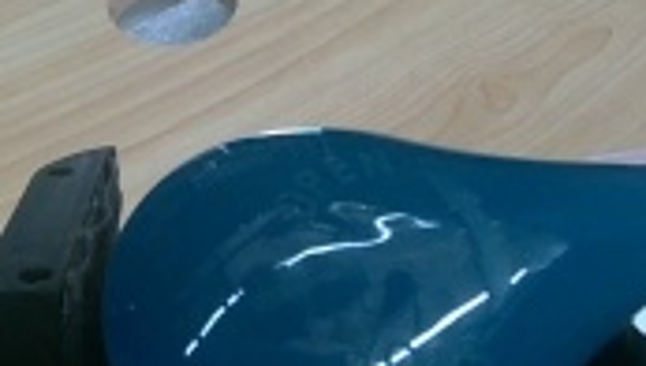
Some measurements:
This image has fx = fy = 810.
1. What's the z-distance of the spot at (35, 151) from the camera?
Estimated at 0.259 m.
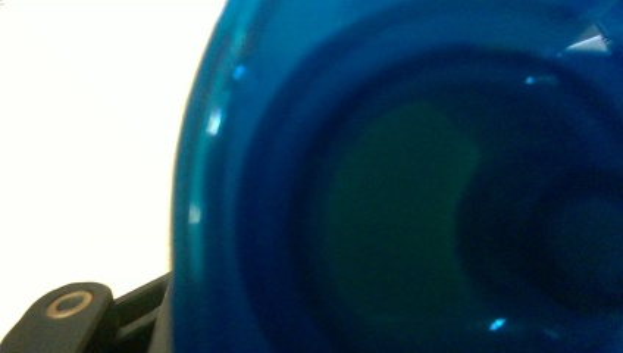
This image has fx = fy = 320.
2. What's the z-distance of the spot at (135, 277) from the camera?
Estimated at 0.232 m.
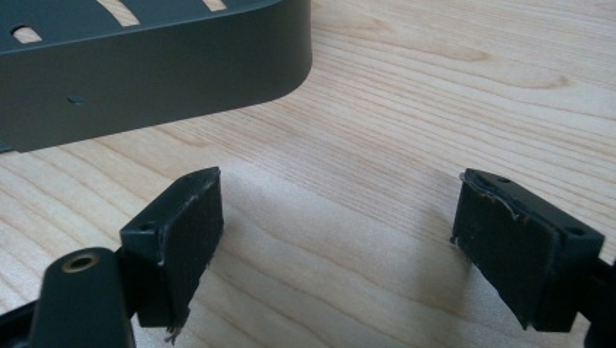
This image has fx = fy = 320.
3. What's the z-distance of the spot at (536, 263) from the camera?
Estimated at 0.063 m.
